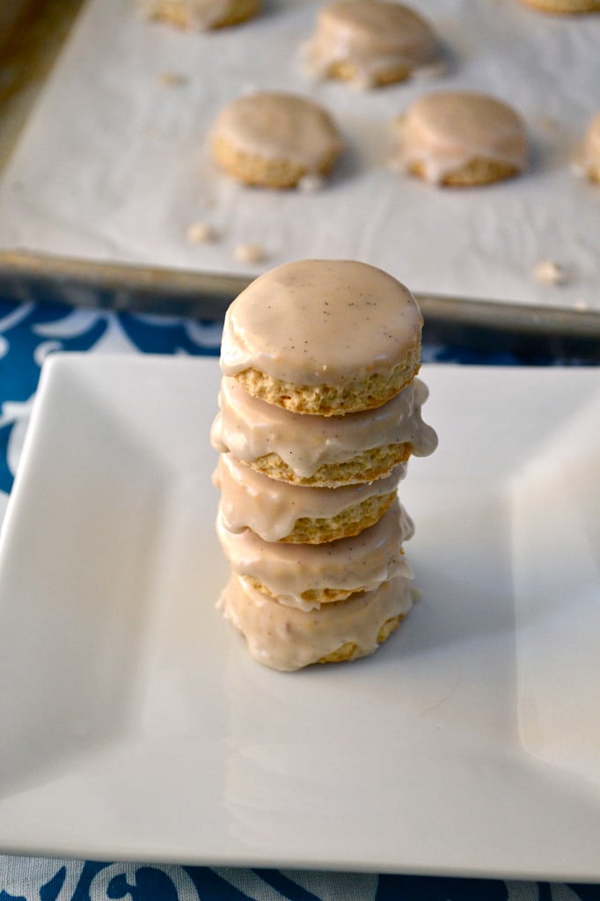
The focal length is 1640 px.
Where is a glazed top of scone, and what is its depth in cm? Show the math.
Location: (322, 325)
Edge pixels: (224, 332), (420, 317)
Size in the image = sqrt((420 - 224)^2 + (332 - 317)^2) = 197 px
Actual size: about 5.0 cm
Distance = focal length * actual size / size in the image = 1640 * 5.0 / 197 = 41.6 cm
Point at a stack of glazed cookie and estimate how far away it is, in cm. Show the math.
Location: (316, 458)
Edge pixels: (305, 664), (327, 260)
Size in the image = sqrt((327 - 305)^2 + (664 - 260)^2) = 405 px
Actual size: about 10.6 cm
Distance = focal length * actual size / size in the image = 1640 * 10.6 / 405 = 42.9 cm
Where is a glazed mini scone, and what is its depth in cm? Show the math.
Location: (323, 438)
Edge pixels: (211, 435), (436, 440)
Size in the image = sqrt((436 - 211)^2 + (440 - 435)^2) = 225 px
Actual size: about 5.8 cm
Distance = focal length * actual size / size in the image = 1640 * 5.8 / 225 = 42.3 cm
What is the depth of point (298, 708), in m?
0.456
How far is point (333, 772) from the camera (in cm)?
43.5
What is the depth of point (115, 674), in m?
0.461
